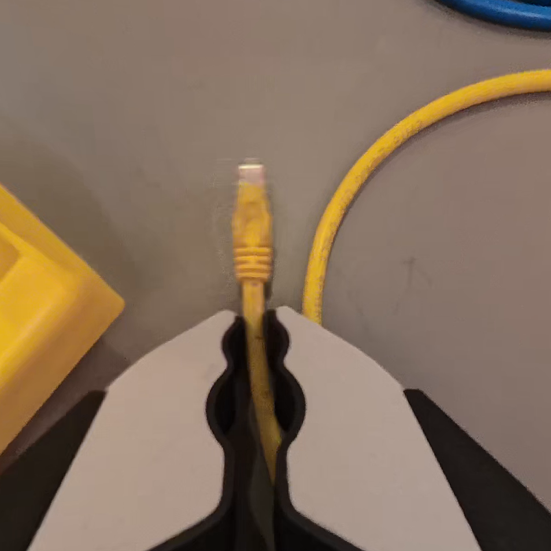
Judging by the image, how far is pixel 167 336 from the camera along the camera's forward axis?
5.72 inches

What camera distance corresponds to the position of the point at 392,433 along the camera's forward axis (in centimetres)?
8.2

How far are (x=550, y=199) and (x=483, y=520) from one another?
11.9 cm

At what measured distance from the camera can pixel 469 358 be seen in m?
0.138

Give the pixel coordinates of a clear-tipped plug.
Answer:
(251,228)

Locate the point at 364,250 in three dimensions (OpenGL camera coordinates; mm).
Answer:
(28, 6, -151)

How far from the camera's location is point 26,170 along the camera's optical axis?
167mm

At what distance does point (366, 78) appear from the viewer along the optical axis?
17.1 centimetres

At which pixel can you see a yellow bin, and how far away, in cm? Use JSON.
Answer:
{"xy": [18, 276], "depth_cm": 10.0}

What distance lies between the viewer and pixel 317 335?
0.112 meters

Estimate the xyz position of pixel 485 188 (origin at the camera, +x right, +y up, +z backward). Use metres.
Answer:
(0.066, 0.025, -0.156)

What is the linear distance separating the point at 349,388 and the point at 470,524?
0.035 m

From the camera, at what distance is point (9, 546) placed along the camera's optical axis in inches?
2.31

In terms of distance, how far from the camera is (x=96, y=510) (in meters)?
0.065
